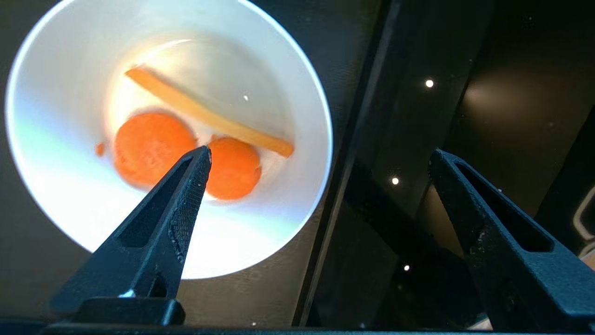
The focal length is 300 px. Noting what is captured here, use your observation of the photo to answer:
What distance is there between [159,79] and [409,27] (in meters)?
0.130

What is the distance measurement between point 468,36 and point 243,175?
0.143m

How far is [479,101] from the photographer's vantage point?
0.173 m

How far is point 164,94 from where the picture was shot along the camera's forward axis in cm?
14.2

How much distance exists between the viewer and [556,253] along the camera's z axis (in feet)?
0.241

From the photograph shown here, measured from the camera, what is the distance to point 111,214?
13.8cm

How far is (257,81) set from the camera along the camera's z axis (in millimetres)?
145

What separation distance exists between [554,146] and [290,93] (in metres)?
0.170

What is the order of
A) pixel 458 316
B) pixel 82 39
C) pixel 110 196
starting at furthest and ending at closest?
1. pixel 458 316
2. pixel 110 196
3. pixel 82 39

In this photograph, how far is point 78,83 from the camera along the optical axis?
124mm

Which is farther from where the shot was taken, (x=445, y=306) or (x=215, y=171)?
(x=445, y=306)

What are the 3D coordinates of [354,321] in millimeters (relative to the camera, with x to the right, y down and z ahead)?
(40, 111, 217)

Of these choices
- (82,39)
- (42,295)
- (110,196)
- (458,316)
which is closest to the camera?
(82,39)

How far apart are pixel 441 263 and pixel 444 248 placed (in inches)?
0.47

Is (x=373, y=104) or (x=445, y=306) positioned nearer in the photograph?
(x=373, y=104)

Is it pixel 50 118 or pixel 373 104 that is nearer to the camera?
pixel 50 118

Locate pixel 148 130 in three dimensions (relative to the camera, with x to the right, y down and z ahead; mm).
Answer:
(-74, -19, 147)

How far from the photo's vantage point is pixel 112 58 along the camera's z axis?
130 millimetres

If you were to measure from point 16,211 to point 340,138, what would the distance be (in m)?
0.184

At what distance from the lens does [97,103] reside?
5.37 inches

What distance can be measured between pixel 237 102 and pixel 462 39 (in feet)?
0.415

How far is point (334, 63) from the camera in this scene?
153 mm

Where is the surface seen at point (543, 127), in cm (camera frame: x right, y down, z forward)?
(14.9, -2.5, 18.1)
